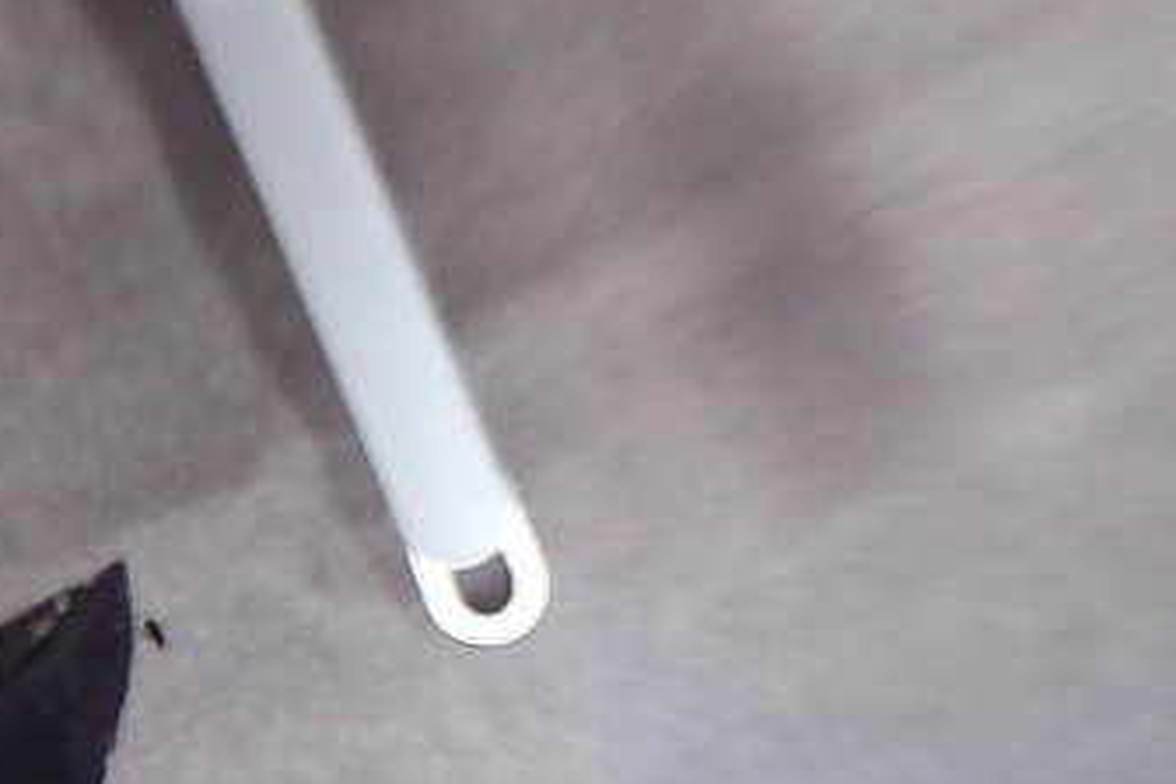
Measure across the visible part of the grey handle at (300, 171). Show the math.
Actual span: about 2.0 cm
Endpoints: (256, 190), (365, 144)
Span in the image = sqrt((365 - 256)^2 + (190 - 144)^2) = 118 px
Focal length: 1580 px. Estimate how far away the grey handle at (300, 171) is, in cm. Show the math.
Depth = focal length * actual span / span in the image = 1580 * 2.0 / 118 = 26.8 cm
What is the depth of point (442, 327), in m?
0.277
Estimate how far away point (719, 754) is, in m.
0.271
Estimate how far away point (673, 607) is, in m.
0.274
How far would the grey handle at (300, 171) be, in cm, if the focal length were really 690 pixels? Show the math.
Depth = focal length * actual span / span in the image = 690 * 2.0 / 118 = 11.7 cm
